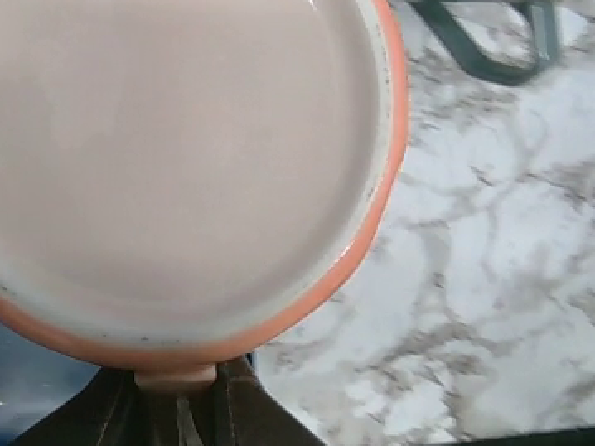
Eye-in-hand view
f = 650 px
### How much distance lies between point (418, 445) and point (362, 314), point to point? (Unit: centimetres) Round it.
approximately 13cm

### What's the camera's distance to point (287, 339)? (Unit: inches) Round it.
approximately 15in

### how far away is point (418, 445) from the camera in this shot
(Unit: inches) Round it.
approximately 18in

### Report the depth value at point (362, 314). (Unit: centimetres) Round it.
approximately 40cm

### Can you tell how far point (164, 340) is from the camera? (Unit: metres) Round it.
approximately 0.09m

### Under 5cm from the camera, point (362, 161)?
no

